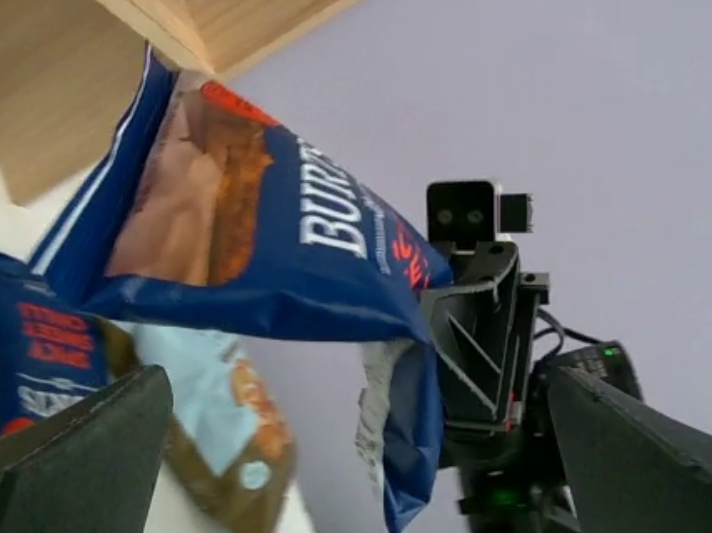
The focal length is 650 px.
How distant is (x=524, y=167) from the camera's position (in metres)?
0.84

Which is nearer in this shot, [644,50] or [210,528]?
[210,528]

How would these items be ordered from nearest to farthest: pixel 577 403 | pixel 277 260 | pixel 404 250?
pixel 577 403, pixel 277 260, pixel 404 250

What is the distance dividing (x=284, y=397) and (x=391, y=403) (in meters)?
0.71

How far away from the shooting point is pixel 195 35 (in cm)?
52.5

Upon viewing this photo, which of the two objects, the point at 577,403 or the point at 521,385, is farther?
the point at 521,385

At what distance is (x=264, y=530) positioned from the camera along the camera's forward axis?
56.2cm

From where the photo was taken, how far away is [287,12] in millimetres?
514

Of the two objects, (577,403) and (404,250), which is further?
(404,250)

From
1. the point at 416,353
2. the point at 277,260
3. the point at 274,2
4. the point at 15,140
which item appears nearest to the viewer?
the point at 277,260

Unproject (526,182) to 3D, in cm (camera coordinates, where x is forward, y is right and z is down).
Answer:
(84.2, 21.9, -10.8)

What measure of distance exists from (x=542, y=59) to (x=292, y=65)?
35.2 centimetres

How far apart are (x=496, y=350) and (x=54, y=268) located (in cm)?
21.4

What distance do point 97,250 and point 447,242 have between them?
249mm

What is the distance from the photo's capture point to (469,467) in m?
0.39

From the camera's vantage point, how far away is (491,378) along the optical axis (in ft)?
0.97

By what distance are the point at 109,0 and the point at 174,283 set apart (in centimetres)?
33.3

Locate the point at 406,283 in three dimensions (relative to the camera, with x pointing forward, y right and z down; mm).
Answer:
(190, 15, 5)

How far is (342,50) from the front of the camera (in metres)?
0.94

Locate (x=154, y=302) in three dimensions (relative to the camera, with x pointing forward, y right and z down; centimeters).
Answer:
(14.5, -4.5, 0.8)

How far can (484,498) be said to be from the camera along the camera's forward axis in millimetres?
392

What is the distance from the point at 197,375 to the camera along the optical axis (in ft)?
1.87

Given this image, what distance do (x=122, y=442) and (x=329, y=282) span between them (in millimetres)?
62
